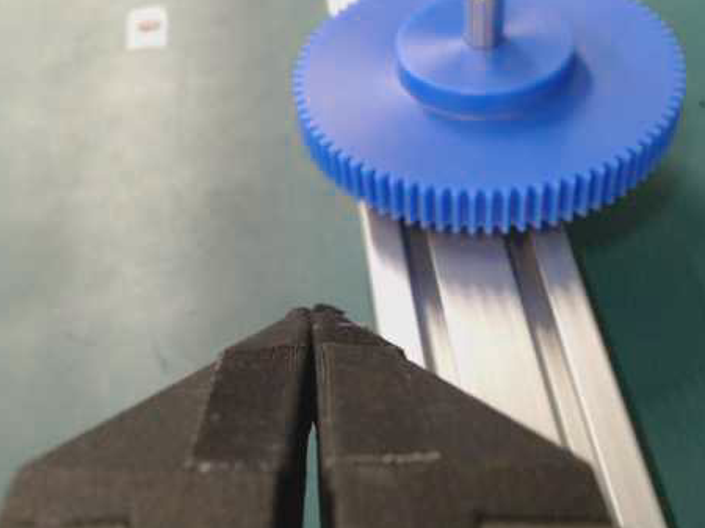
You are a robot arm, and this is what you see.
> I'd like to know which is nearer the camera: point 210,270 or point 55,508.
Point 55,508
> Farther one, the metal pin at pixel 480,5 or point 90,256?
Point 90,256
> Which object has the greater depth, point 278,63 or point 368,50?
Point 278,63
> How far does point 102,378 lie from the point of view of this shot?
32.2 centimeters
> How much distance separates the camera from point 556,44?
31.6 centimeters
> Measure the straight-line distance from the metal pin at pixel 480,5 to point 90,256.
16.1 centimeters
